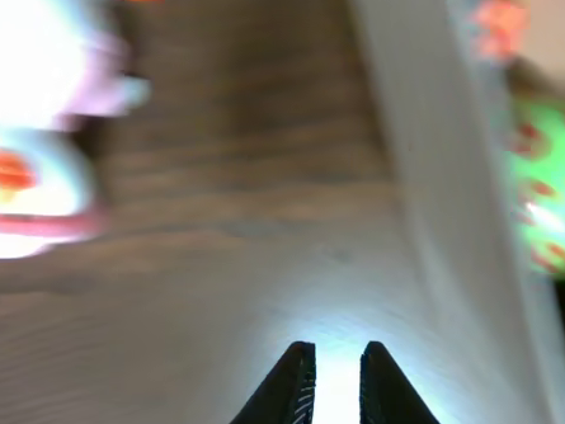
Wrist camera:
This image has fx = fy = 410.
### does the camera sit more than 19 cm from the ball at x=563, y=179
no

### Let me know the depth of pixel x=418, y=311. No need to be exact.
18 cm

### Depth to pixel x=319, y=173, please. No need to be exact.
18 cm

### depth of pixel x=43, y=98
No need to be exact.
15 cm

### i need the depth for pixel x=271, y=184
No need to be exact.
19 cm

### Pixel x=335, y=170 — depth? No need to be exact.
18 cm

